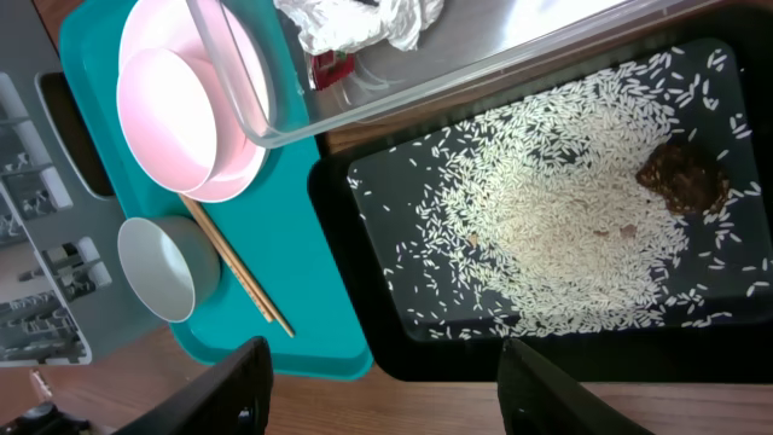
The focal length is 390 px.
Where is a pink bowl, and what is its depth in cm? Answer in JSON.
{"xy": [184, 134], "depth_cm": 38.2}
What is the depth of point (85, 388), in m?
0.718
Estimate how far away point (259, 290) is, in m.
0.409
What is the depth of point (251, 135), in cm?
21.7
